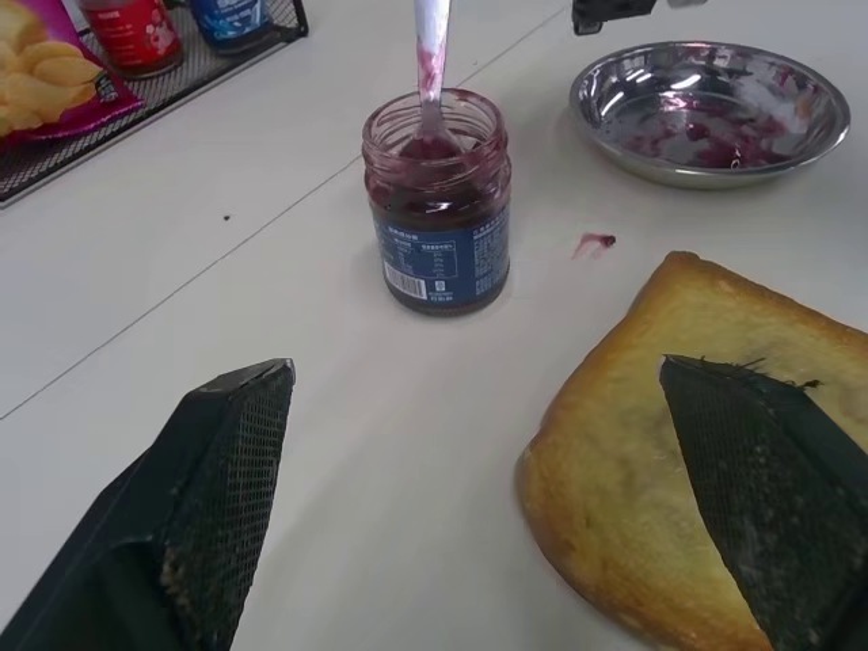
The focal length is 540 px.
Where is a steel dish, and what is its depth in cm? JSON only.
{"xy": [711, 109], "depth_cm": 32.1}
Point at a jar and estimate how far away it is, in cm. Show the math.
Position in the image: (440, 216)
Endpoints: (371, 209), (509, 197)
Apparent size = sqrt((509 - 371)^2 + (209 - 197)^2) = 139 px
Real size ≈ 5.5 cm
Depth = focal length * real size / apparent size = 540 * 5.5 / 139 = 21.4 cm
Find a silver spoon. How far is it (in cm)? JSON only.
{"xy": [430, 60], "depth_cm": 18.8}
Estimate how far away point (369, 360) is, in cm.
23.0
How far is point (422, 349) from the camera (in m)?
0.231
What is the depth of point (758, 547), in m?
0.072
